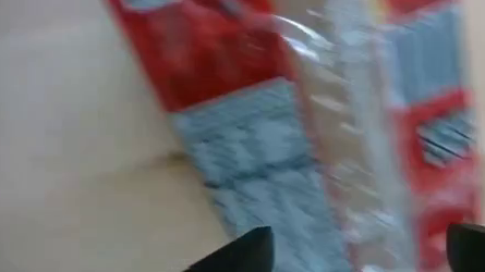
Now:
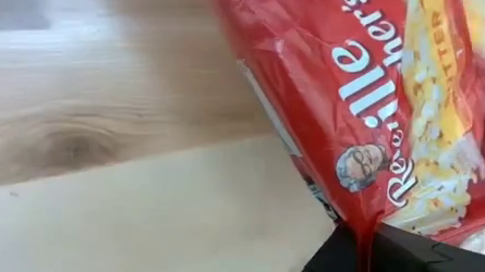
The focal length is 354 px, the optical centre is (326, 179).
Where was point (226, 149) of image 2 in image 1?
out of view
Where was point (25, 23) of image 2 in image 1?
out of view
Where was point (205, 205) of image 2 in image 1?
out of view
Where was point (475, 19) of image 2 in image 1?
out of view
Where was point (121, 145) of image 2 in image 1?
out of view
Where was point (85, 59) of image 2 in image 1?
out of view
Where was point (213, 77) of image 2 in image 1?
out of view
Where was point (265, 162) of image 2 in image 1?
out of view
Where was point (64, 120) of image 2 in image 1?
out of view
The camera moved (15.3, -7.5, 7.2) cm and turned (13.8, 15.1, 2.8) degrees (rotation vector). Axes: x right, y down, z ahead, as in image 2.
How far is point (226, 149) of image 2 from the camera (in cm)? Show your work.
Match in image 1: out of view, so can't triangulate
Estimated depth ≈ 13.6 cm
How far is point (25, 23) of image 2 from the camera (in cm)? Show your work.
Match in image 1: out of view, so can't triangulate
Estimated depth ≈ 9.6 cm
